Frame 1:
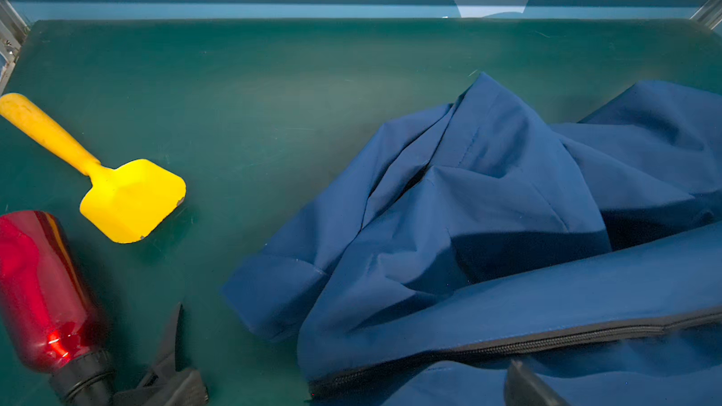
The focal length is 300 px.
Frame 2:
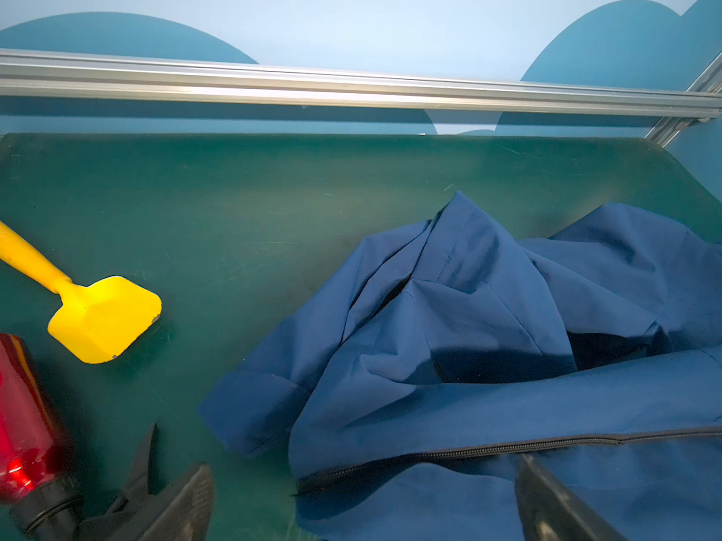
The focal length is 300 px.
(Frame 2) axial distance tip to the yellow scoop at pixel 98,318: 165 mm
